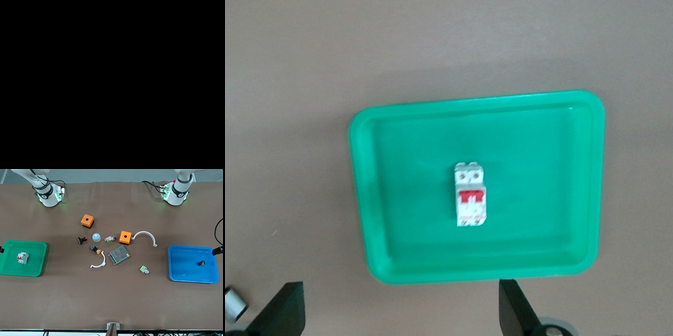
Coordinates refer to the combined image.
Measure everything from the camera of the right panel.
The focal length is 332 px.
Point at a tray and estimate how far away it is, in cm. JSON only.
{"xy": [370, 216], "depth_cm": 47.4}
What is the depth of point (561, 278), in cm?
50.8
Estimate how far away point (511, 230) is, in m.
0.490
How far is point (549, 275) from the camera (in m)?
0.508
